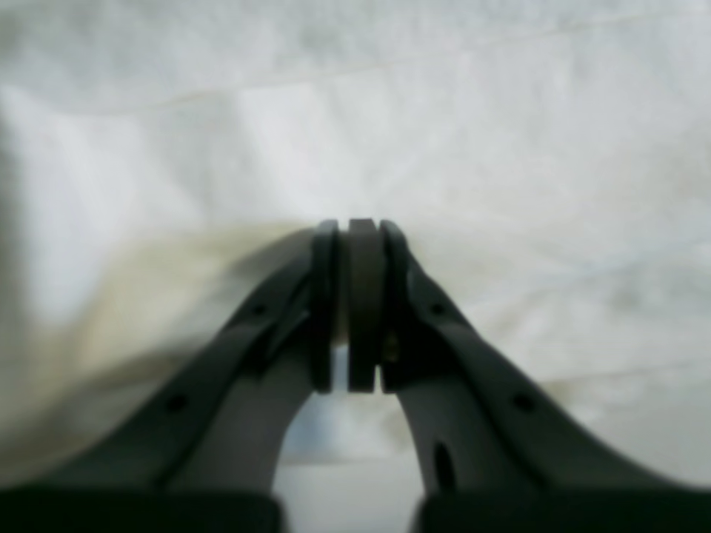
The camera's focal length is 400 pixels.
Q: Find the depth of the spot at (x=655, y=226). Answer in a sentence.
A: From the viewpoint of this photo, the spot at (x=655, y=226) is 13.6 cm away.
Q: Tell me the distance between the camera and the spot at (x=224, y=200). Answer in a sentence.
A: From the viewpoint of this photo, the spot at (x=224, y=200) is 12.1 cm away.
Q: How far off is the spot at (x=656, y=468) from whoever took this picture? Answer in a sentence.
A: The spot at (x=656, y=468) appears at a camera distance of 13.7 cm.
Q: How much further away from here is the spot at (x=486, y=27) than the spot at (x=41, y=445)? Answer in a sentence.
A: The camera's distance to the spot at (x=486, y=27) is greater than its distance to the spot at (x=41, y=445) by 2.2 cm.
